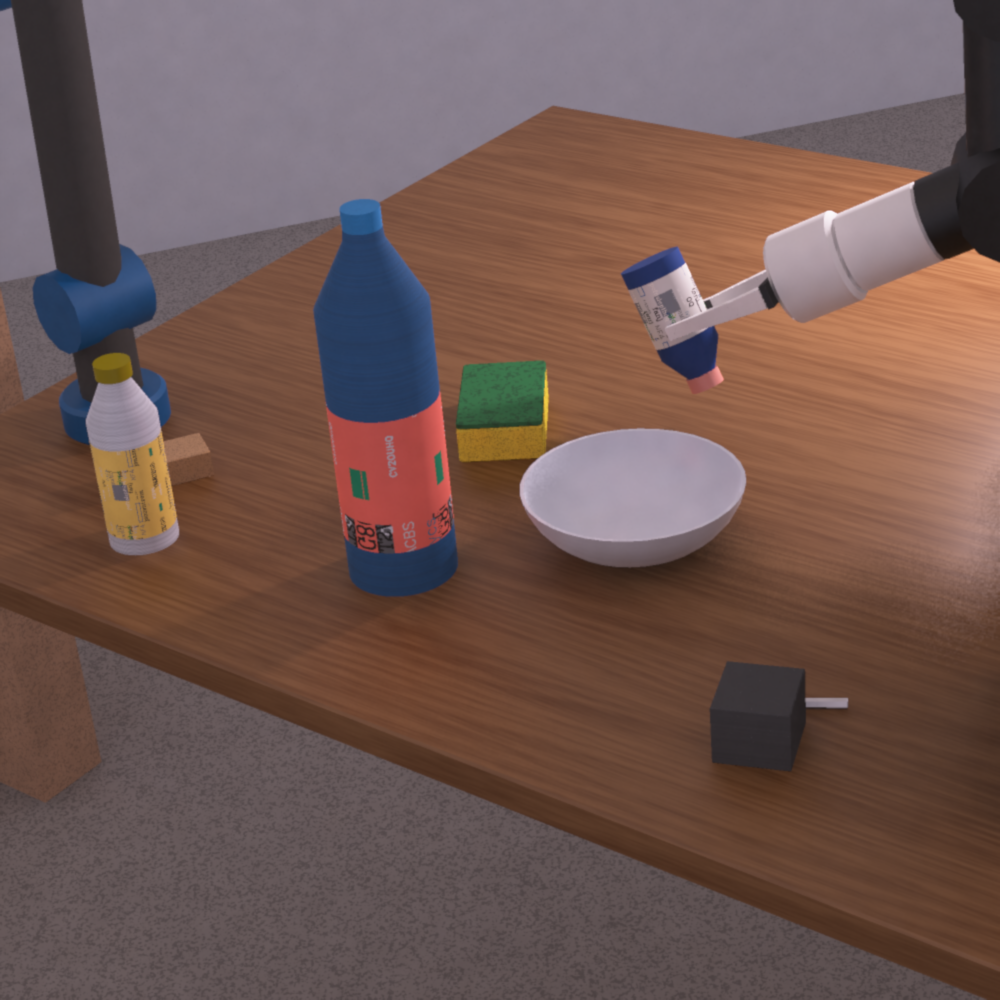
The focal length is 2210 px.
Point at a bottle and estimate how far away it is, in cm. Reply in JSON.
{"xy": [384, 413], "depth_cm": 165.7}
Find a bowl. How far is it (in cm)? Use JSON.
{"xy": [633, 495], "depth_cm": 182.7}
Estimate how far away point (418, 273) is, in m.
2.272
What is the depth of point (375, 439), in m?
1.668
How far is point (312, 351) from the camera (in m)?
2.134
